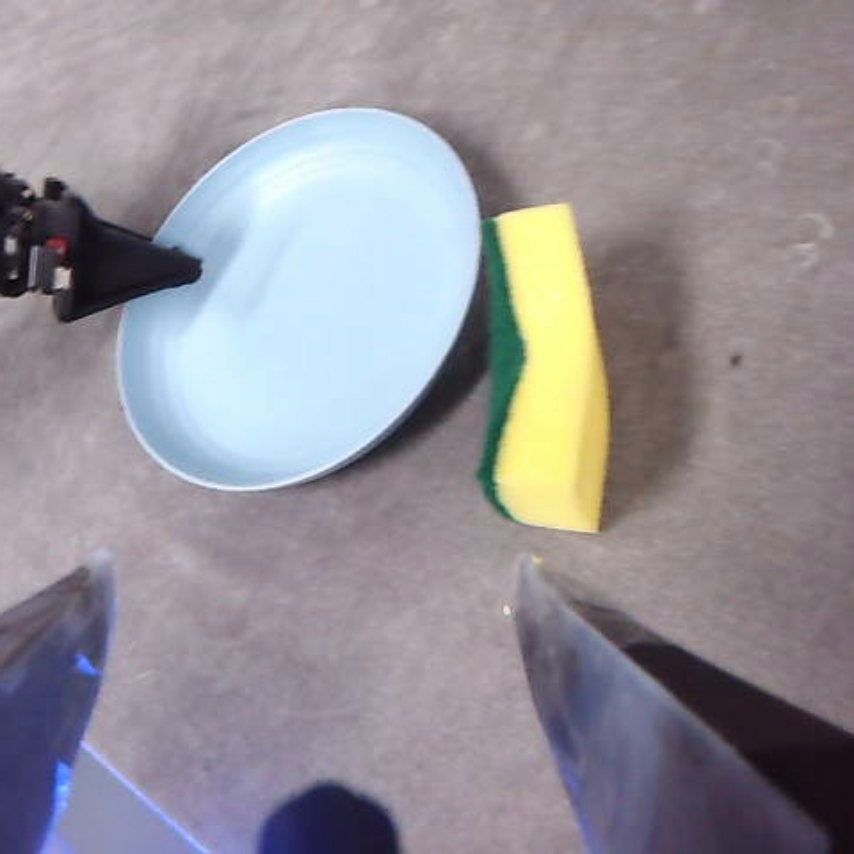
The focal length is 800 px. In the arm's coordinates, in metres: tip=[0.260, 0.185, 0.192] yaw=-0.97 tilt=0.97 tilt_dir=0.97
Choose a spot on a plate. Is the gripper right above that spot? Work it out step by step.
Plate: at (264, 372)
Spot straight below the gripper: (562, 731)
Error right in the picture ≈ -0.120 m
Error up in the picture ≈ 0.174 m
Picture right, in the arm's axes = (cos(yaw), sin(yaw)) = (cos(-0.97), sin(-0.97)) = (0.565, -0.825)
Picture up, in the arm's axes = (-sin(yaw), cos(yaw)) = (0.825, 0.565)
Move = error right × picture right + error up × picture up = -0.120 × (0.565, -0.825) + 0.174 × (0.825, 0.565) = (0.076, 0.197) m
New position = tip + move = (0.260, 0.185) + (0.076, 0.197) = (0.336, 0.382) m
Distance to move = √(0.076² + 0.197²) = 0.211 m
Lined up (within 0.02 m)? 0.211 ≥ 0.02, so no
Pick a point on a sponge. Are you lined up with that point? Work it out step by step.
Sponge: at (541, 472)
Spot straight below the gripper: (562, 731)
Error right in the picture ≈ 0.018 m, after correcting for the viewing angle (in raw pixels, the point is left of the landing spot)
Error up in the picture ≈ 0.064 m
Picture right, in the arm's axes = (cos(yaw), sin(yaw)) = (cos(-0.97), sin(-0.97)) = (0.565, -0.825)
Picture up, in the arm's axes = (-sin(yaw), cos(yaw)) = (0.825, 0.565)
Move = error right × picture right + error up × picture up = 0.018 × (0.565, -0.825) + 0.064 × (0.825, 0.565) = (0.063, 0.021) m
New position = tip + move = (0.260, 0.185) + (0.063, 0.021) = (0.323, 0.206) m
Distance to move = √(0.063² + 0.021²) = 0.066 m
Lined up (within 0.02 m)? 0.066 ≥ 0.02, so no
